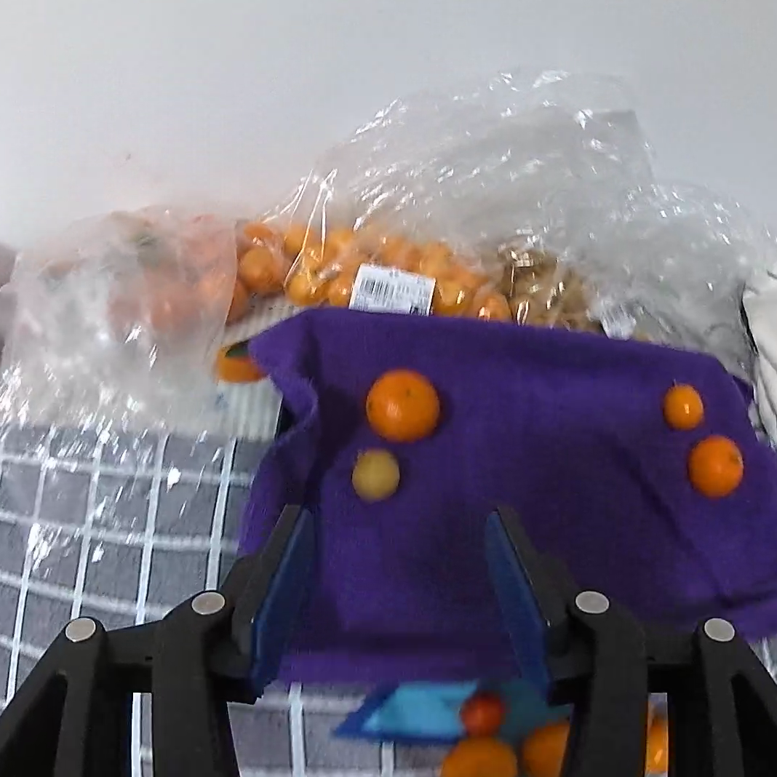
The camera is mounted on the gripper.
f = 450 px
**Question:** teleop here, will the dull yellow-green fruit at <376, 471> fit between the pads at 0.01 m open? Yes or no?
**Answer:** no

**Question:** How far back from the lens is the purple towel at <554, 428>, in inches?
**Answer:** 11.0 in

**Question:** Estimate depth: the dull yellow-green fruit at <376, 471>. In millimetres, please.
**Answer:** 227 mm

